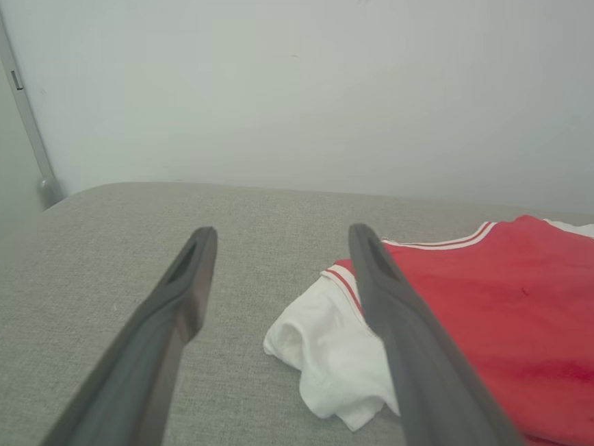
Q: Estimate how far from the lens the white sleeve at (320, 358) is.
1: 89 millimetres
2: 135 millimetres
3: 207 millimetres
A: 3
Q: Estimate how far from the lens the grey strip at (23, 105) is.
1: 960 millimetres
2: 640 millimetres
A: 2
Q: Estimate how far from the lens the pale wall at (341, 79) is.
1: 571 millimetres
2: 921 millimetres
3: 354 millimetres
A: 1
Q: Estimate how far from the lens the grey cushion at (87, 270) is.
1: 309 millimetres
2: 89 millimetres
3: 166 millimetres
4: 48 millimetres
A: 1
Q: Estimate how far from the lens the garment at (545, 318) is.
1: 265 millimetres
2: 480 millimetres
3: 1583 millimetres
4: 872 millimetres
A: 1
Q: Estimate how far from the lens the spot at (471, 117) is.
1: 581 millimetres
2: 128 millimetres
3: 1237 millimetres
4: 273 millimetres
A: 1
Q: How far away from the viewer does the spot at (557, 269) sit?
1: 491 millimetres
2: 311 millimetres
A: 2
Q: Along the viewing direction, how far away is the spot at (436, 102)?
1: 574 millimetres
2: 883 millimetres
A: 1
